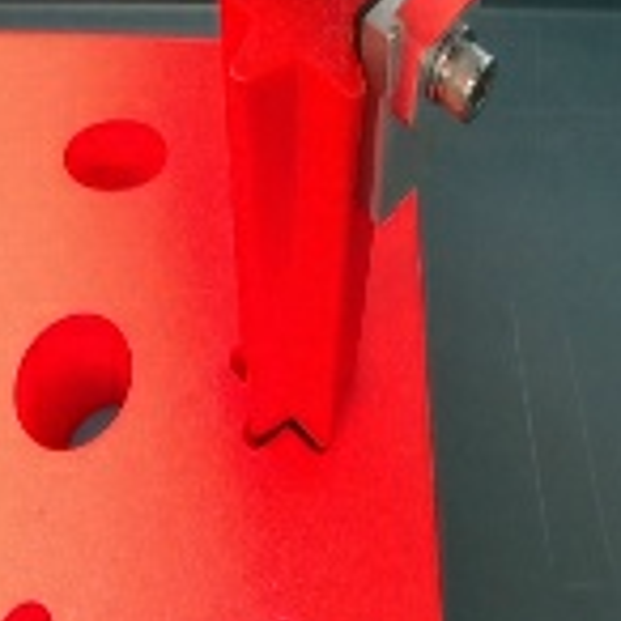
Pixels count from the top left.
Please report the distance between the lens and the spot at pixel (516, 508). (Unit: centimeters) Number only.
24.1
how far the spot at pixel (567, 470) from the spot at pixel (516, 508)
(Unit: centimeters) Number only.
2.4
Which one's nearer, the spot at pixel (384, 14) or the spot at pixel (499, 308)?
spot at pixel (384, 14)
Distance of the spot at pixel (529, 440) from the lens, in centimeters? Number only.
25.1
